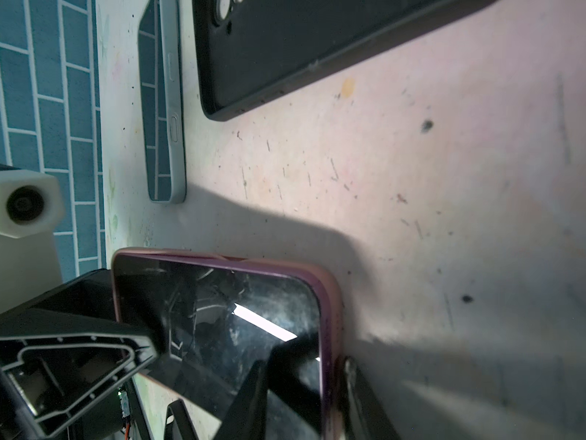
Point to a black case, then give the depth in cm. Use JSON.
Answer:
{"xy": [305, 50], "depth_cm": 9.9}

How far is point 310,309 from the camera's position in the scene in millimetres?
84

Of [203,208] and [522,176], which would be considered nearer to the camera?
[522,176]

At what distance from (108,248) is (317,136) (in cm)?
58.9

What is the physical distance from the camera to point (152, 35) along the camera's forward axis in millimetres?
206

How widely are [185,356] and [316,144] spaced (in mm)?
122

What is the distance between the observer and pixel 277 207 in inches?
4.74

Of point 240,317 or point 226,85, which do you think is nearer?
point 240,317

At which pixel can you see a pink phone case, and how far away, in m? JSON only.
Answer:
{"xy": [329, 305], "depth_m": 0.086}

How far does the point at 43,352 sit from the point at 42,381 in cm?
1.3

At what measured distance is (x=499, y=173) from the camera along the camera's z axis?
0.06m

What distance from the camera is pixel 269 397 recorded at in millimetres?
97

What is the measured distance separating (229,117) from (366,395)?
0.452 ft

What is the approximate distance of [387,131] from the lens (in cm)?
7.9

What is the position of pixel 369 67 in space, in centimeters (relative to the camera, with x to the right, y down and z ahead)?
(2.5, -4.7, 8.3)

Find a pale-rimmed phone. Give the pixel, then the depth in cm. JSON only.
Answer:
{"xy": [166, 114], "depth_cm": 19.3}

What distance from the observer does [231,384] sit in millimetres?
112

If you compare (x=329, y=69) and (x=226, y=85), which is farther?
(x=226, y=85)

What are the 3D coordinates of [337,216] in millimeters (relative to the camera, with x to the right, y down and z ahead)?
(17, -1, 95)

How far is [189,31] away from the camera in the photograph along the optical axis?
0.18 metres
